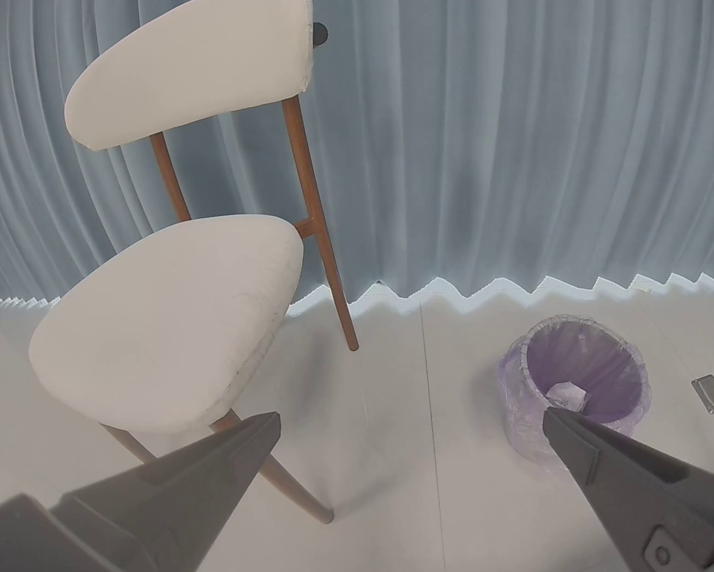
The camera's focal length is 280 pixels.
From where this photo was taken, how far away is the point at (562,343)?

The camera is 45cm from the point at (562,343).

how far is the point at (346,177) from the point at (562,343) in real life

They're about 61cm apart.

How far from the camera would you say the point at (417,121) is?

It's roughly 56cm from the lens.

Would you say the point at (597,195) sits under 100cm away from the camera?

Yes

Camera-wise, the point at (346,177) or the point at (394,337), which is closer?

The closer one is the point at (346,177).

